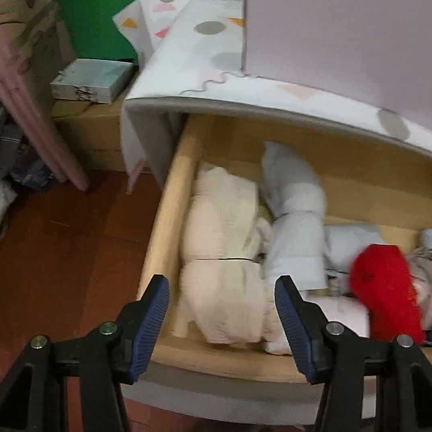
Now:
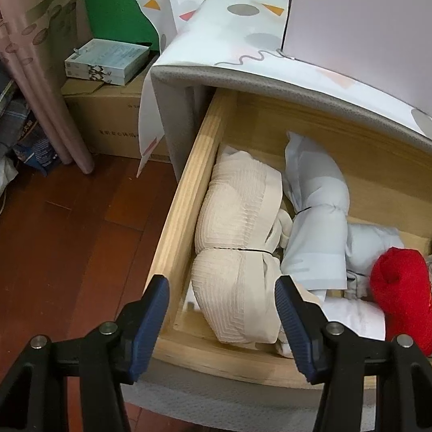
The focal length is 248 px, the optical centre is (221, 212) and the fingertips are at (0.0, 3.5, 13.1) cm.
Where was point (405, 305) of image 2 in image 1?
[387, 299]
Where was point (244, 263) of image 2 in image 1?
[226, 271]
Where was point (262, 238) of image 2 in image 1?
[241, 247]
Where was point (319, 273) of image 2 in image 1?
[298, 275]
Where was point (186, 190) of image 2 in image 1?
[167, 209]
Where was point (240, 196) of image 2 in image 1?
[218, 210]
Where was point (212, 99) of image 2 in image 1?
[187, 121]
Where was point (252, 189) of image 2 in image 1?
[229, 203]
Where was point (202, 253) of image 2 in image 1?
[188, 265]
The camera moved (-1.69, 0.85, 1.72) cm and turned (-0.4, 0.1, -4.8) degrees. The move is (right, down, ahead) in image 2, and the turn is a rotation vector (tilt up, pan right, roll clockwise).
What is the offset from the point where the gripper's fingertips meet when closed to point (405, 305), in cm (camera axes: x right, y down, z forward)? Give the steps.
In image 1: (387, 299)
Lens distortion: too large to triangulate
Estimated depth ≈ 13.8 cm
Right of the camera ≈ 13.8 cm
Down from the camera ≈ 7.0 cm
From the fingertips = (right, down, depth) - fingertips = (13.8, 7.0, 13.8) - (0.0, 3.5, 13.1) = (13.8, 3.5, 0.7) cm
Between the fingers? no
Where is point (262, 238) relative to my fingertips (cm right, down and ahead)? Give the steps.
In image 1: (241, 247)
Lens distortion: small
Corrected for the turn = (241, 247) rotated by (0.4, -0.1, 4.8) degrees = (238, 247)
Shift in x = 238 - 262 = -24 px
Pixels from centre = 238 - 221 = 17 px
Depth = (focal length × move right - pixels from centre × move ahead) / shift = (248 × (-1.69) - 17 × 1.72) / (-24) = (-419.12 - 29.24) / (-24) = -448.36 / (-24) = 18.7 cm
Right of the camera = (x - centre x) × depth / focal length = (262 - 221) × 18.7 / 248 = 3.1 cm
Down from the camera = (y - centre y) × depth / focal length = (238 - 212) × 18.7 / 248 = 2.0 cm
From the fingertips = (right, down, depth) - fingertips = (3.1, 2.0, 18.7) - (0.0, 3.5, 13.1) = (3.1, -1.5, 5.6) cm
Between the fingers? no
